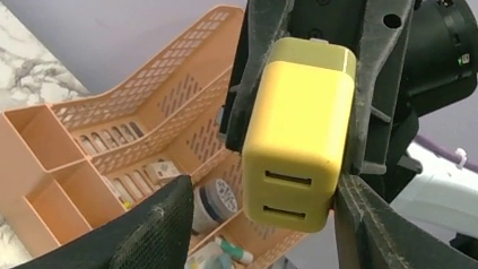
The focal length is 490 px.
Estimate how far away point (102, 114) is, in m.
0.710
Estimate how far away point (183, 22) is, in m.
0.788
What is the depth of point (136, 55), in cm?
82.0
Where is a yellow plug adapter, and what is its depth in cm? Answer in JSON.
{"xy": [294, 146], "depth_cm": 12.9}
